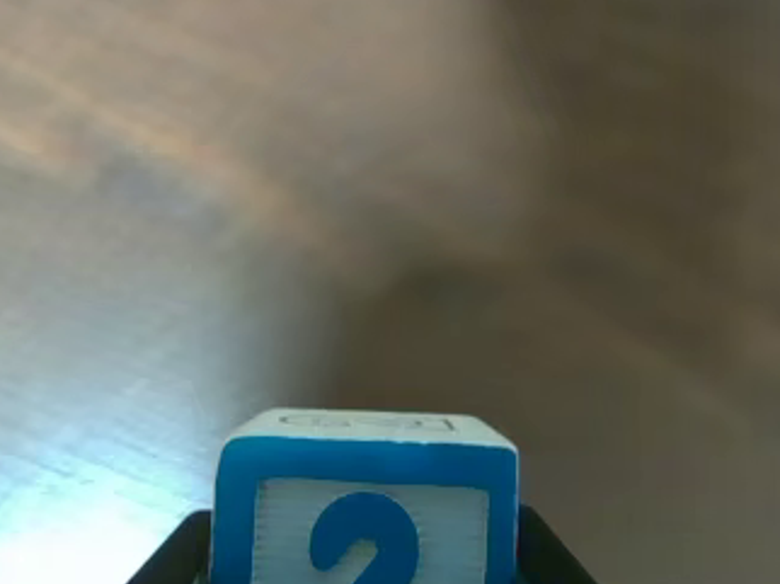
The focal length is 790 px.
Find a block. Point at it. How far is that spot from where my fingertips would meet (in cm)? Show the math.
Where the fingertips would meet: at (345, 551), depth ≈ 9.5 cm
Block: at (364, 510), depth ≈ 7.6 cm
Ahead = object depth − fingertip depth = 7.6 − 9.5 = -1.9 cm
Right of the fingertips ≈ 0.2 cm
Down from the fingertips ≈ -1.1 cm
Total distance = √(ahead² + right² + down²) = √((-1.9)² + 0.2² + (-1.1)²) = 2.2 cm
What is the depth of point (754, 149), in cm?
15.6
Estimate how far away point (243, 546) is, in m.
0.076
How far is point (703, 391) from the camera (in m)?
0.152
